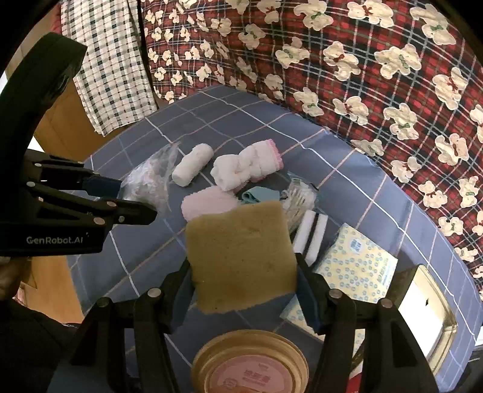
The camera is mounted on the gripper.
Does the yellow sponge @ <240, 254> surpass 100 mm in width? No.
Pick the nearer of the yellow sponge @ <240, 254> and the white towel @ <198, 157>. Pretty sure it's the yellow sponge.
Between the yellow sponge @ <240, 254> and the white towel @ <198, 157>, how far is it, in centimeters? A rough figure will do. Estimated: 23 cm.
